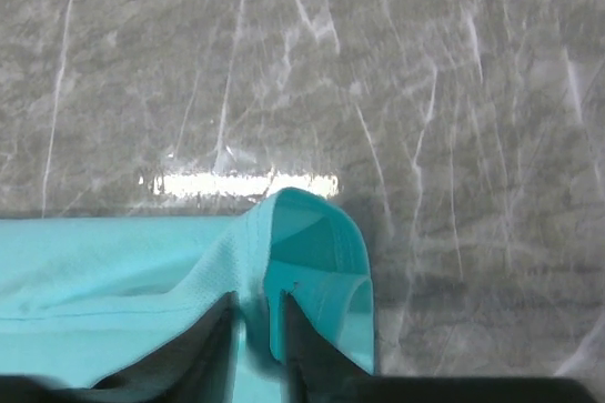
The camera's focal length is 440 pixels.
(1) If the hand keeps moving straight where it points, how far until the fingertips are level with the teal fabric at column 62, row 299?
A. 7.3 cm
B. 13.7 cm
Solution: A
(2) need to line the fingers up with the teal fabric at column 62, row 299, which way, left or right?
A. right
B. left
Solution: B
